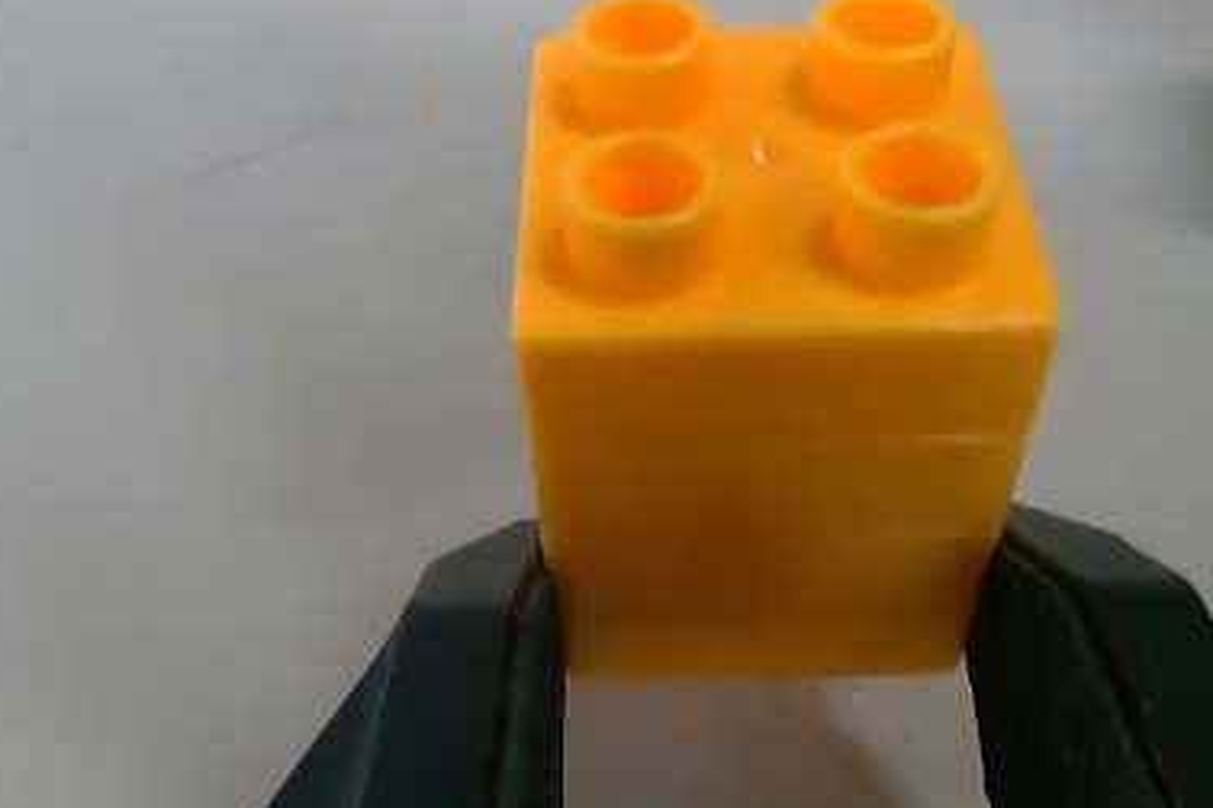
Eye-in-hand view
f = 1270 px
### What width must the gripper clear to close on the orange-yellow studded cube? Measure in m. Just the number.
0.032

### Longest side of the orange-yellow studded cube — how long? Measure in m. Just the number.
0.048

